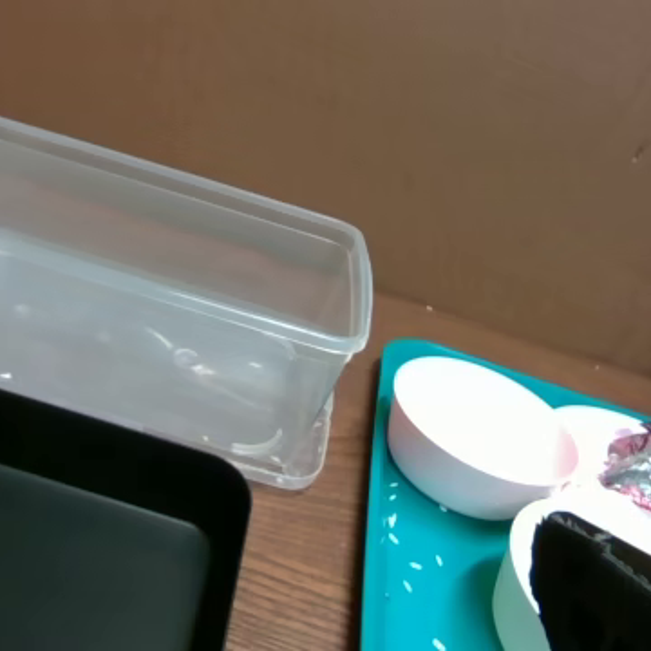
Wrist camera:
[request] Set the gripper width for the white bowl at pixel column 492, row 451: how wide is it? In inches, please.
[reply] Something like 4.4 inches.
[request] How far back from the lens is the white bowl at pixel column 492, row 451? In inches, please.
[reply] Close to 15.2 inches.
